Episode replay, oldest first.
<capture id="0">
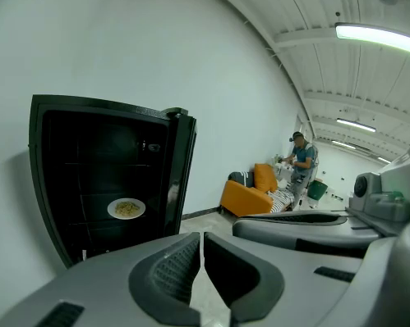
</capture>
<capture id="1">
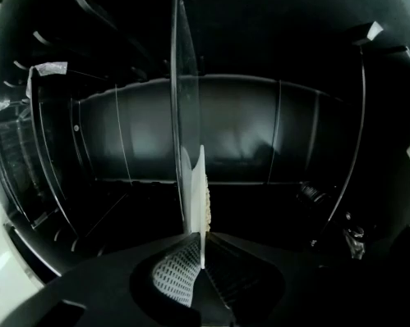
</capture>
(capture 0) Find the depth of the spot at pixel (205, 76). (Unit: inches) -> 43.9 inches.
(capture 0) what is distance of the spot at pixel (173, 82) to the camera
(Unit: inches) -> Looks like 37.8 inches.
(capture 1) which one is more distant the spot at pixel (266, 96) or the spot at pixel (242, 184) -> the spot at pixel (242, 184)
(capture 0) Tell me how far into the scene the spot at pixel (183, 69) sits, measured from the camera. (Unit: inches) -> Roughly 38.2 inches.
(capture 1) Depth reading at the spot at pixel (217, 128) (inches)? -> Approximately 12.3 inches.
